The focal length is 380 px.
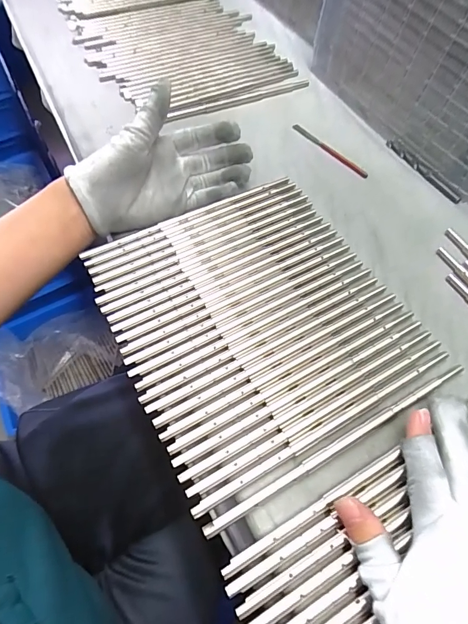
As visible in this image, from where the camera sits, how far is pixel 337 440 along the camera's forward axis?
0.253 metres

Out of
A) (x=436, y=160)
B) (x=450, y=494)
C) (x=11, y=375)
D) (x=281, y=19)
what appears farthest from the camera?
(x=11, y=375)

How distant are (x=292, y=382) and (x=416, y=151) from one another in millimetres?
295

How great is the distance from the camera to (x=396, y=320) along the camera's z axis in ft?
0.989

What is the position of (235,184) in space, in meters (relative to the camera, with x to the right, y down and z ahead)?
(0.001, -0.122, 0.363)

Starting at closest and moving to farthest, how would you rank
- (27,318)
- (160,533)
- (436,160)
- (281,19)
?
(160,533) → (436,160) → (281,19) → (27,318)

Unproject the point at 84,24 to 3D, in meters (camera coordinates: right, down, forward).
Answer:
(-0.203, -0.389, 0.512)

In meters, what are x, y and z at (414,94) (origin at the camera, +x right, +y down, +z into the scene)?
(0.178, -0.214, 0.373)

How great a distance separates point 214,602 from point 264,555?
0.213 metres

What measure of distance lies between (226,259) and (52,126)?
4.019ft

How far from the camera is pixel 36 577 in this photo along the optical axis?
18.8 cm

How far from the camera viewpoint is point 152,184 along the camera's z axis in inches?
13.18

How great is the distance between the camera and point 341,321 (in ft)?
0.985

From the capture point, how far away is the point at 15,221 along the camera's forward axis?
1.017 ft

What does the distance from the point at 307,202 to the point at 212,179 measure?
9.4 centimetres

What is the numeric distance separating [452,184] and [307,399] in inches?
10.83

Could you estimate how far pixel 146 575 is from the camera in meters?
0.323

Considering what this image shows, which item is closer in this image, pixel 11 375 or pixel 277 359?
pixel 277 359

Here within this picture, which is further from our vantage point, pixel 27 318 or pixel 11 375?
pixel 27 318

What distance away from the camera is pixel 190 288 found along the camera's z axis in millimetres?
309

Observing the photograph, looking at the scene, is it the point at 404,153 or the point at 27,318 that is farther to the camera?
the point at 27,318

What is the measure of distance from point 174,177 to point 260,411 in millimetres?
218

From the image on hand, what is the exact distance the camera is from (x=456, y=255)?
1.101 ft
